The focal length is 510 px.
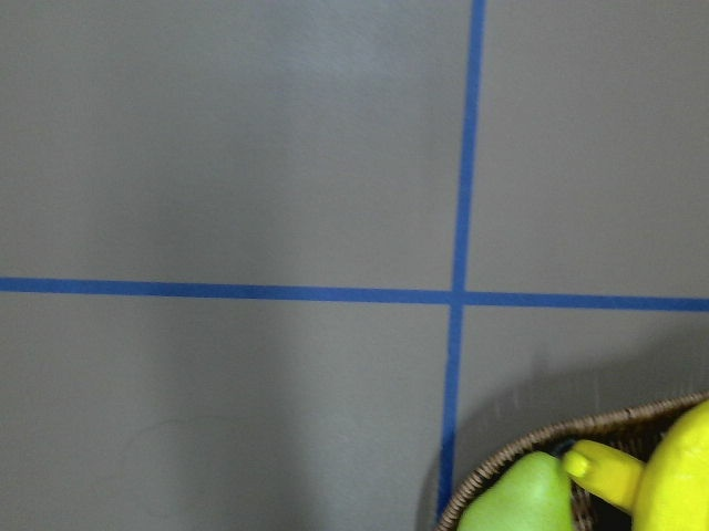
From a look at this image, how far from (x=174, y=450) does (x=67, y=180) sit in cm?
20.2

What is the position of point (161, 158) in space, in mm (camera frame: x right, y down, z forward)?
(-134, -73, 354)

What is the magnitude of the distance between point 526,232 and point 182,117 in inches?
10.04

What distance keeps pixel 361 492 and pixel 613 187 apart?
0.283m

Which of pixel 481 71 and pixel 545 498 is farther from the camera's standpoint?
pixel 481 71

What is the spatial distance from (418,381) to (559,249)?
139 millimetres

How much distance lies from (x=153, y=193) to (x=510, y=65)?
0.872 ft

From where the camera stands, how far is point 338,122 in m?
0.358

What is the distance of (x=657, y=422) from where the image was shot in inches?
13.48

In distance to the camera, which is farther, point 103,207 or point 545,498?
point 103,207

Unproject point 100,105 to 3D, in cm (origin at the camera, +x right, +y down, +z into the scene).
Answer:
(-17.5, -10.9, 35.1)

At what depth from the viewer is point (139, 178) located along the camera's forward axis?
35.4 centimetres

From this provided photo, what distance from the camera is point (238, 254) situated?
1.173 ft

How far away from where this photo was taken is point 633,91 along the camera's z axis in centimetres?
36.5

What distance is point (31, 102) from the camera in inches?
13.76

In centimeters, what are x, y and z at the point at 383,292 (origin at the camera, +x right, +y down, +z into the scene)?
(2.1, 2.1, 36.2)

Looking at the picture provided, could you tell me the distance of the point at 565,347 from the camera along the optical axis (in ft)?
1.207

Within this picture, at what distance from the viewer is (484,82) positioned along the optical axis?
361mm

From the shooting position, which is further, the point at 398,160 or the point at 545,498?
the point at 398,160

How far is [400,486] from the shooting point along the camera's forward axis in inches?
14.37

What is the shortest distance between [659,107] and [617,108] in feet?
0.102
